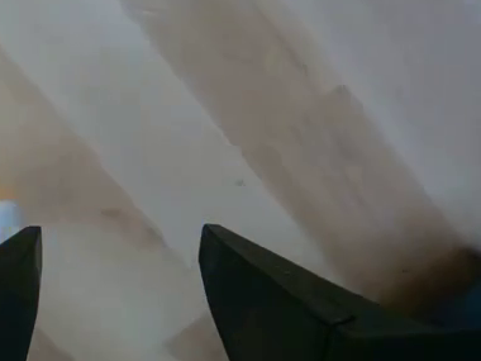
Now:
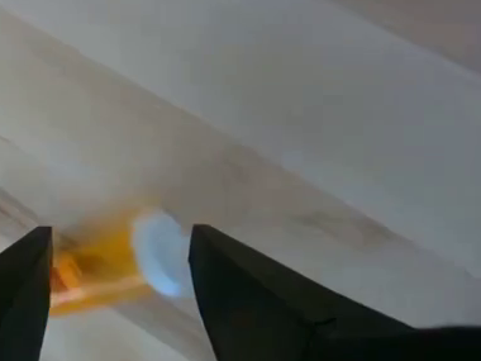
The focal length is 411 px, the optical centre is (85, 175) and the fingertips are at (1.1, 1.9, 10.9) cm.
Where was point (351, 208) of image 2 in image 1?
[146, 218]
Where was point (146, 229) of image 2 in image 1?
out of view
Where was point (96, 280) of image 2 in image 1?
out of view
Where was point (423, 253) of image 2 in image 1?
[174, 260]
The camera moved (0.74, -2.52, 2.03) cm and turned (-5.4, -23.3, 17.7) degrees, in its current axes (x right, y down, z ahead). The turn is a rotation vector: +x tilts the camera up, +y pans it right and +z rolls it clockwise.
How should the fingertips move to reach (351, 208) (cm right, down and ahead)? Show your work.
In image 1: (146, 218)
Lens distortion: small
Corrected for the turn = (146, 218) rotated by (5.4, 23.3, -17.7) degrees = (342, 130)
Parallax in y = 130 - 208 = -78 px
Pixels from centre = 130 - 175 = -45 px
Depth = (focal length × move down - pixels from centre × move ahead) / parallax = (411 × (-2.52) - (-45) × 2.03) / (-78) = (-1035.72 - (-91.35)) / (-78) = -944.37 / (-78) = 12.1 cm
Right of the camera = (x - centre x) × depth / focal length = (351 - 85) × 12.1 / 411 = 7.8 cm
Down from the camera = (y - centre y) × depth / focal length = (208 - 175) × 12.1 / 411 = 1.0 cm
From the fingertips = (right, down, depth) - fingertips = (7.8, 1.0, 12.1) - (1.1, 1.9, 10.9) = (6.7, -0.9, 1.2) cm
If I closed now, would that point be between the fingertips? no
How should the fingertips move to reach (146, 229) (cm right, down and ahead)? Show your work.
In image 1: out of view, so can't triangulate
Depth ≈ 14.2 cm
Right of the camera = (x - centre x) × depth / focal length = (146 - 85) × 14.2 / 411 = 2.1 cm
Down from the camera = (y - centre y) × depth / focal length = (229 - 175) × 14.2 / 411 = 1.9 cm
From the fingertips = (right, down, depth) - fingertips = (2.1, 1.9, 14.2) - (1.1, 1.9, 10.9) = (1.0, 0.0, 3.3) cm
If I closed now, would that point be between the fingertips? no
